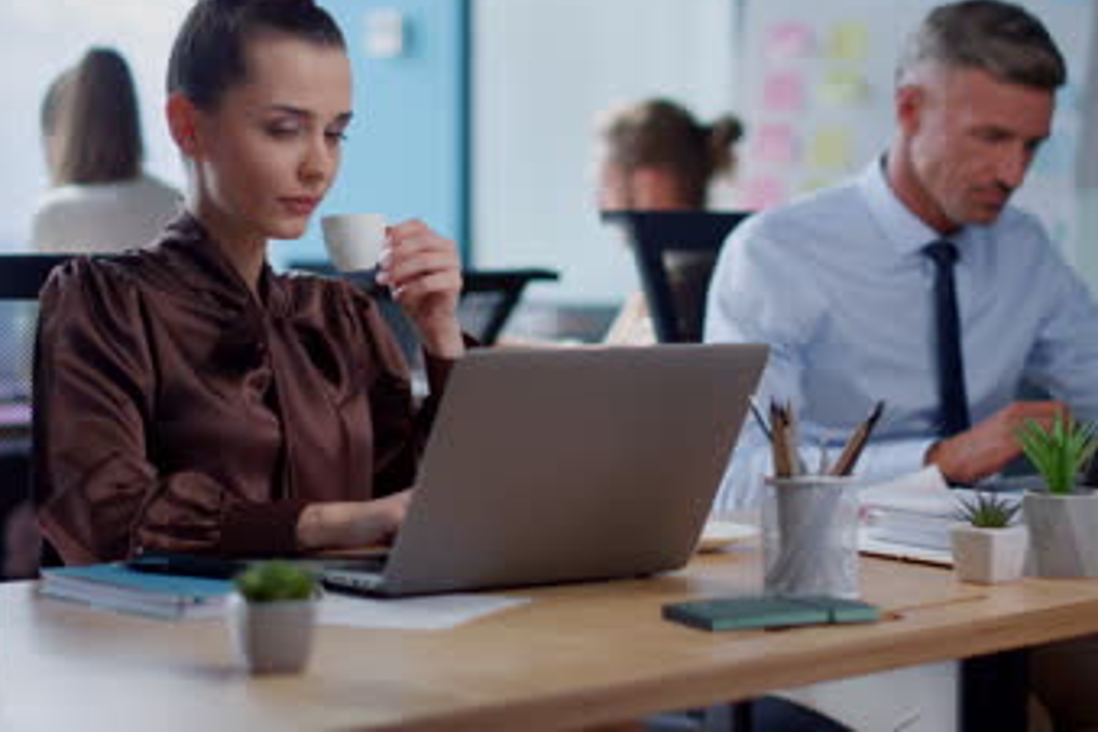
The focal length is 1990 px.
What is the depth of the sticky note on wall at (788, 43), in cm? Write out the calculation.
Edges: (764, 41), (818, 41)
Actual size ≈ 12.0 cm
Size in the image = 818 - 764 = 54 px
Depth = focal length · actual size / size in the image = 1990 · 12.0 / 54 = 442.2 cm
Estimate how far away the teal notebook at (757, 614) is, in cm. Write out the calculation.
Edges: (663, 616), (879, 609)
Actual size ≈ 15.5 cm
Size in the image = √((879 - 663)² + (616 - 609)²) = 216 px
Depth = focal length · actual size / size in the image = 1990 · 15.5 / 216 = 142.8 cm
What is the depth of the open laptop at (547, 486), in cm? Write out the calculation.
Edges: (327, 581), (765, 349)
Actual size ≈ 38.2 cm
Size in the image = √((765 - 327)² + (581 - 349)²) = 496 px
Depth = focal length · actual size / size in the image = 1990 · 38.2 / 496 = 153.3 cm
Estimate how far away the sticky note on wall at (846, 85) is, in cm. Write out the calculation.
Edges: (816, 89), (869, 89)
Actual size ≈ 11.5 cm
Size in the image = 869 - 816 = 53 px
Depth = focal length · actual size / size in the image = 1990 · 11.5 / 53 = 431.8 cm
